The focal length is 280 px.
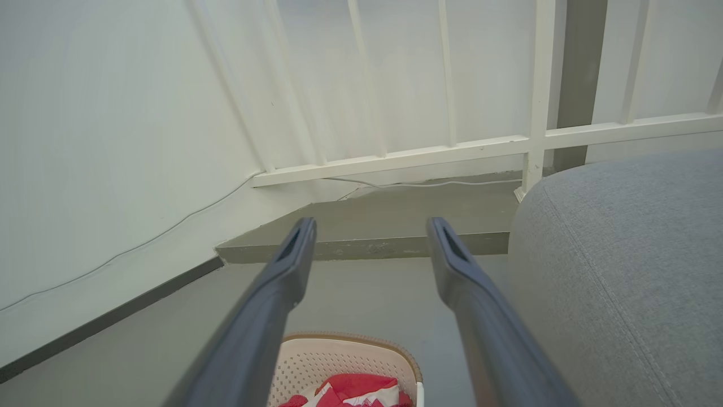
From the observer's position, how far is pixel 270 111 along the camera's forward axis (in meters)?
0.902

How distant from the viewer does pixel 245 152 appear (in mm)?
900

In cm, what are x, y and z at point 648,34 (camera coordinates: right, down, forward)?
(60.3, -35.4, 54.5)

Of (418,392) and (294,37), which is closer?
(418,392)

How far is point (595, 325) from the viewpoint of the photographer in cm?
23.6

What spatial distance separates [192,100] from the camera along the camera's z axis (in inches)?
30.69

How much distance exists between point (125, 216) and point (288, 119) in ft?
1.868

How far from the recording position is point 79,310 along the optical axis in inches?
30.90

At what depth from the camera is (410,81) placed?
3.016ft

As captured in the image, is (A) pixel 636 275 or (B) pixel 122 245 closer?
(A) pixel 636 275

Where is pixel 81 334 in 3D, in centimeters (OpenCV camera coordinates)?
(-87.5, 41.5, 80.2)

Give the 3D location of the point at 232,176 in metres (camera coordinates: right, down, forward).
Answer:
(-0.427, -0.084, 0.903)

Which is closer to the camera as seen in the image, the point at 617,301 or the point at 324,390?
the point at 617,301

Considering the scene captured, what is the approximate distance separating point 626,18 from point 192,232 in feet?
4.519

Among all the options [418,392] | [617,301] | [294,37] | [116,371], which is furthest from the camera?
[294,37]

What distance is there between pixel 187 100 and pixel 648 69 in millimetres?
1196

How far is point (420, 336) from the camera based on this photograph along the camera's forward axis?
581 millimetres

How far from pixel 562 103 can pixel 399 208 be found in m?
0.608

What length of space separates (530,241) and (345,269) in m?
0.536

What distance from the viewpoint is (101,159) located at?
709mm

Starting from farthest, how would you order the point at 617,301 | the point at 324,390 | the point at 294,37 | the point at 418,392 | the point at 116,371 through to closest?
1. the point at 294,37
2. the point at 116,371
3. the point at 324,390
4. the point at 418,392
5. the point at 617,301

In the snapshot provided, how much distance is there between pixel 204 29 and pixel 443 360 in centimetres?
99.2

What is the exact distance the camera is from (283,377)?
486 millimetres
